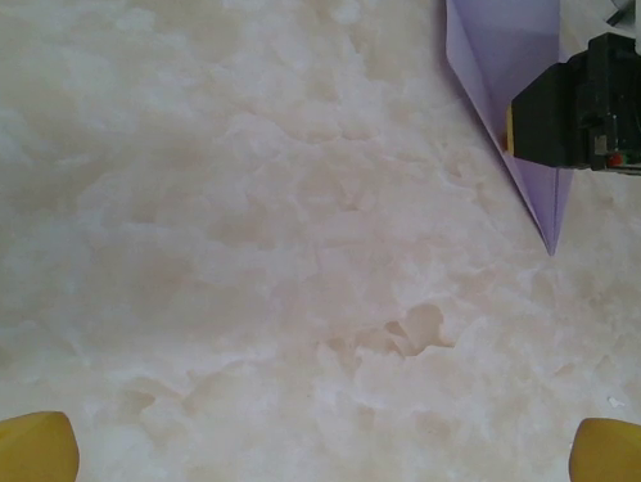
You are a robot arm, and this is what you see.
**Question:** The surface at (587, 414) — depth? Round it.
**Answer:** 31cm

**Question:** How far away from the viewer does the surface at (197, 381) sit? Round it.
**Answer:** 22cm

**Question:** what depth is the surface at (163, 364) at
Round it.
**Answer:** 21cm

**Question:** What's the camera depth reading for the surface at (217, 292)? Round it.
**Answer:** 23cm

**Question:** Between the surface at (217, 292) and the surface at (126, 197), what's the distance? Round it.
**Answer:** 6cm

**Question:** please estimate depth for the surface at (632, 310)
Round it.
**Answer:** 37cm

